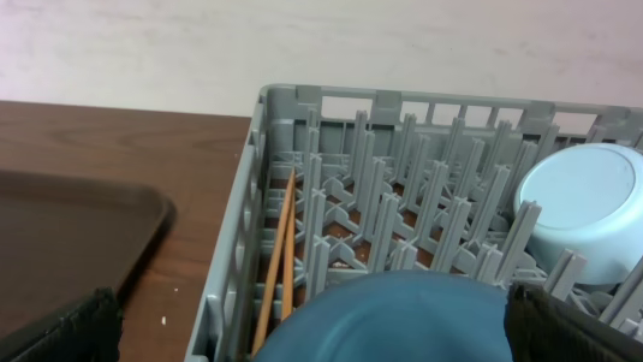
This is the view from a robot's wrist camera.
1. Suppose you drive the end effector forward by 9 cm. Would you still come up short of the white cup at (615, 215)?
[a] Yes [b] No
[a] Yes
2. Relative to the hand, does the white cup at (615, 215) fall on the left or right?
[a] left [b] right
[b] right
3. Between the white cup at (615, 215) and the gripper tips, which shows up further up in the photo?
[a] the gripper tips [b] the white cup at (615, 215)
[b] the white cup at (615, 215)
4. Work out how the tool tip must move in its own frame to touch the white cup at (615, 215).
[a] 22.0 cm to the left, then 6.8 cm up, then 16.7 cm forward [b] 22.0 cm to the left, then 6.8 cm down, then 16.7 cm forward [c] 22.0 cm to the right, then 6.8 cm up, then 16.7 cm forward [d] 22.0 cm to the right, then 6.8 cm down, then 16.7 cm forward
[d] 22.0 cm to the right, then 6.8 cm down, then 16.7 cm forward
